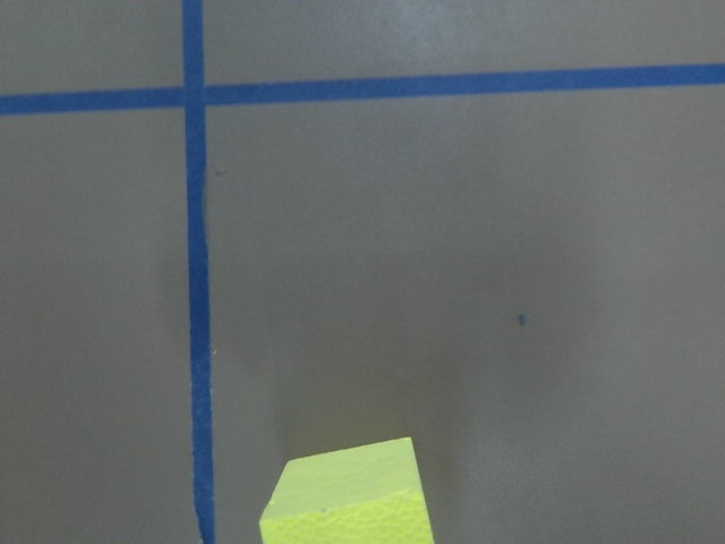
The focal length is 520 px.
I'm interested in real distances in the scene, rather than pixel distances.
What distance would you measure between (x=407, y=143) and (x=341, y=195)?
40 mm

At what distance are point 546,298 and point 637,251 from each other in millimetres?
49

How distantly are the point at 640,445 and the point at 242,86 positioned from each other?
0.846 ft

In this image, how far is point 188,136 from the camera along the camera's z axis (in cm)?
25.5

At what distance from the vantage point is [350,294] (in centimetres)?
25.2

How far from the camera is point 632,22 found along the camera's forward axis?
0.820 feet

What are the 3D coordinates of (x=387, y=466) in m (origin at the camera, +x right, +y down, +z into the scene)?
(0.010, 0.081, 0.217)

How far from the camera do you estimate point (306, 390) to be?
252 mm

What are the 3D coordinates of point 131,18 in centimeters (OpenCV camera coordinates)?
(-11.3, -12.3, 25.6)

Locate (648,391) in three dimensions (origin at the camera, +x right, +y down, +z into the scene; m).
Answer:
(0.136, 0.058, 0.249)

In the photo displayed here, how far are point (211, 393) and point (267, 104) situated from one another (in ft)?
0.469

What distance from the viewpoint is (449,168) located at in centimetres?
25.2

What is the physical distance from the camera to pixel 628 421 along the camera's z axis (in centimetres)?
24.9

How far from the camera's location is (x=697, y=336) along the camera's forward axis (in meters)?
0.248

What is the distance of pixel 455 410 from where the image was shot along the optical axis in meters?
0.250

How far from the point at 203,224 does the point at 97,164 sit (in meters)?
0.060

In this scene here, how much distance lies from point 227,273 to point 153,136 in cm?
7.6

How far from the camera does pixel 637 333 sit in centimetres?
24.9
